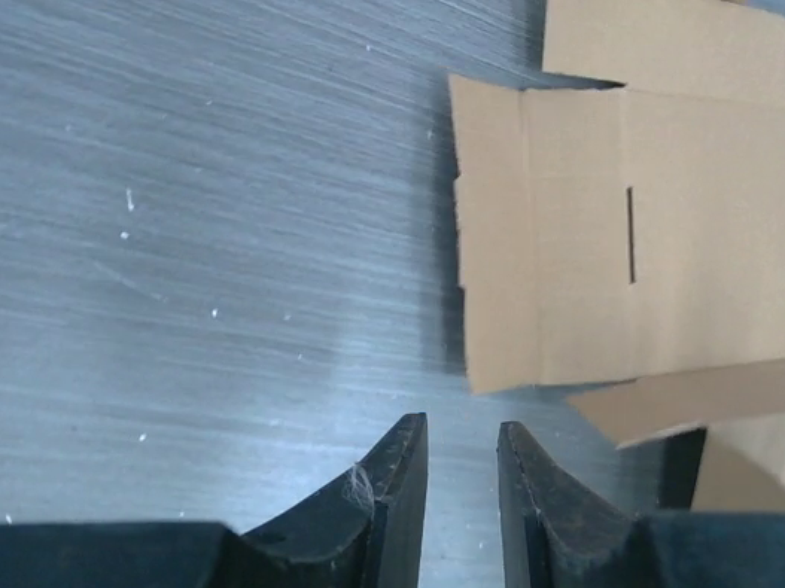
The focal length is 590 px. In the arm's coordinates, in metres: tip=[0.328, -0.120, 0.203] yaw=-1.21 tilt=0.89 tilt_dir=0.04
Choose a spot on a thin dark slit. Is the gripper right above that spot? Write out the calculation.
Thin dark slit: at (632, 273)
Spot straight below the gripper: (336, 369)
Offset right in the image: about 0.183 m
Offset up in the image: about 0.059 m
Image right, in the arm's axes = (cos(yaw), sin(yaw)) = (cos(-1.21), sin(-1.21)) = (0.353, -0.936)
Image up, in the arm's axes = (-sin(yaw), cos(yaw)) = (0.936, 0.353)
Move = offset right * image right + offset up * image up = 0.183 * (0.353, -0.936) + 0.059 * (0.936, 0.353) = (0.120, -0.150) m
Target = tip + move = (0.328, -0.120) + (0.120, -0.150) = (0.448, -0.270) m
Distance to move = sqrt(0.120^2 + (-0.150)^2) = 0.192 m
Lined up (within 0.02 m)? 0.192 >= 0.02, so no
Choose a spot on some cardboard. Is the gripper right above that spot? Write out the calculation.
Cardboard: at (724, 212)
Spot straight below the gripper: (336, 369)
Offset right in the image: about 0.258 m
Offset up in the image: about 0.104 m
Image right, in the arm's axes = (cos(yaw), sin(yaw)) = (cos(-1.21), sin(-1.21)) = (0.353, -0.936)
Image up, in the arm's axes = (-sin(yaw), cos(yaw)) = (0.936, 0.353)
Move = offset right * image right + offset up * image up = 0.258 * (0.353, -0.936) + 0.104 * (0.936, 0.353) = (0.188, -0.205) m
Target = tip + move = (0.328, -0.120) + (0.188, -0.205) = (0.516, -0.325) m
Distance to move = sqrt(0.188^2 + (-0.205)^2) = 0.278 m
Lined up (within 0.02 m)? 0.278 >= 0.02, so no
